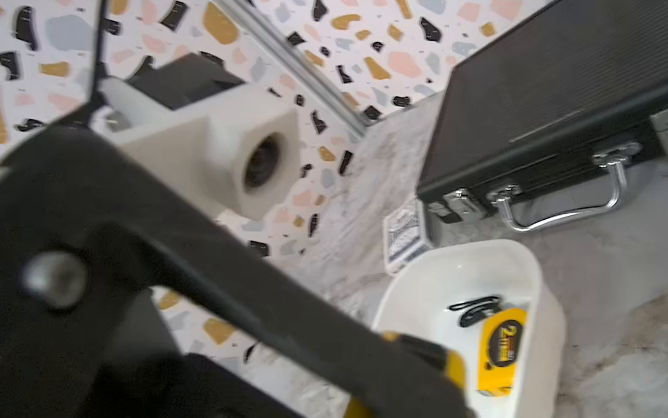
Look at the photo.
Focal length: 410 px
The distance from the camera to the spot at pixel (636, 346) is 9.2 inches.
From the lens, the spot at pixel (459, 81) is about 19.6 inches away.
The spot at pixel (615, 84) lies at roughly 11.4 inches from the camera.
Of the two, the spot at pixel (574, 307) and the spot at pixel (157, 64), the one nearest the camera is the spot at pixel (574, 307).
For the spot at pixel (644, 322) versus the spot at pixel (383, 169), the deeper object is the spot at pixel (383, 169).
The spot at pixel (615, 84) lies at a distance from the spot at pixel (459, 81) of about 8.8 inches.
